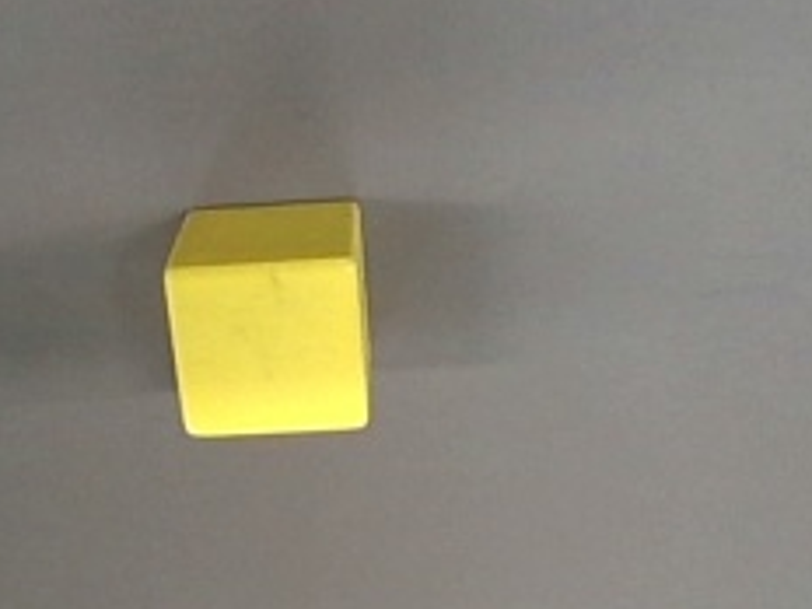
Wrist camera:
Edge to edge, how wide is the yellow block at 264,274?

My estimate is 5.0 cm.

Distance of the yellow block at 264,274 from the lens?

Approximately 33.8 cm.

